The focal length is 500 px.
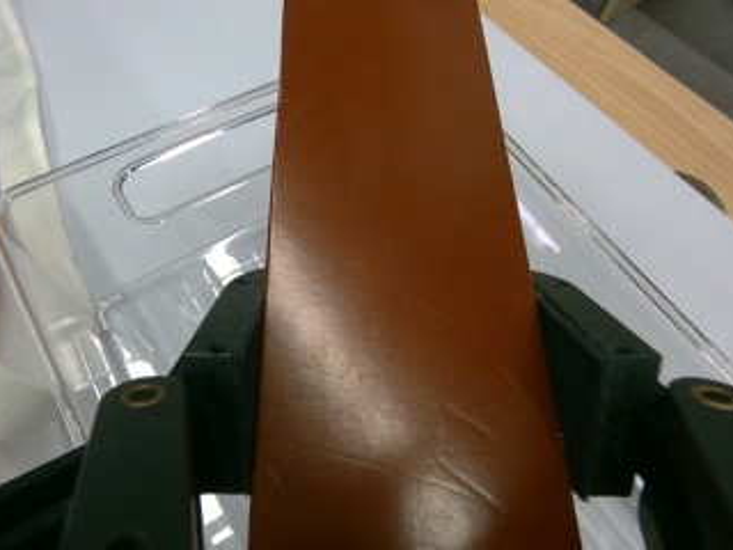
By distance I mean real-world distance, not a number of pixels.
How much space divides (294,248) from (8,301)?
181 mm

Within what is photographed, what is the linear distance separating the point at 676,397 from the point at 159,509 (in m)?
0.065

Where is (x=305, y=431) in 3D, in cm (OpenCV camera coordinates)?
(-0.9, 2.4, 7.6)

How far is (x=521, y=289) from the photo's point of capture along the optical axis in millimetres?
90

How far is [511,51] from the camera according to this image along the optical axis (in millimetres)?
304

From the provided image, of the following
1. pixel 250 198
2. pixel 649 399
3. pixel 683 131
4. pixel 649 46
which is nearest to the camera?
pixel 649 399

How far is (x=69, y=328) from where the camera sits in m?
0.201

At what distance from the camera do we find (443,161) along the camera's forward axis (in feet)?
0.333

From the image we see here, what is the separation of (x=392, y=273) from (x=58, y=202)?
0.674 feet

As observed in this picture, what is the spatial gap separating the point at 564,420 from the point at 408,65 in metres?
0.086

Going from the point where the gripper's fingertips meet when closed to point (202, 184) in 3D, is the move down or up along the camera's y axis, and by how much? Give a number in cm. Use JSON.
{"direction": "up", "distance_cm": 5.0}

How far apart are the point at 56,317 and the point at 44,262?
0.028 m

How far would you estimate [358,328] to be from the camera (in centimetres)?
8.4

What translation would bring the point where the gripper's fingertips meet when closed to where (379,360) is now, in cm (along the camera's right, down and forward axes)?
(-0.3, 0.8, -3.1)

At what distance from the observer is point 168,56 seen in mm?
275

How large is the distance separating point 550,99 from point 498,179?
219 millimetres

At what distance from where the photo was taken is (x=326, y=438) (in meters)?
0.076

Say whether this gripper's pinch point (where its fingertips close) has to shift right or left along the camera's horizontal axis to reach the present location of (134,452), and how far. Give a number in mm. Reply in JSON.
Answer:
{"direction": "left", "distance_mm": 32}

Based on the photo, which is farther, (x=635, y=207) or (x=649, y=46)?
(x=649, y=46)

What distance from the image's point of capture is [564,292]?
3.53 inches

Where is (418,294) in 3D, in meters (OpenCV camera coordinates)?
(0.009, 0.003, 0.088)

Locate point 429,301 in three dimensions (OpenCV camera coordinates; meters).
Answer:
(0.011, 0.005, 0.087)

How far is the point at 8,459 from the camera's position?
0.588 feet

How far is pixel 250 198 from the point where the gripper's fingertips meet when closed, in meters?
0.144

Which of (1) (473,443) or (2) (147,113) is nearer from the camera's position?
(1) (473,443)

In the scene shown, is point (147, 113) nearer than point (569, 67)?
Yes

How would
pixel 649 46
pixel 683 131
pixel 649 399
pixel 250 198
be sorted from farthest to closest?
pixel 649 46, pixel 683 131, pixel 250 198, pixel 649 399
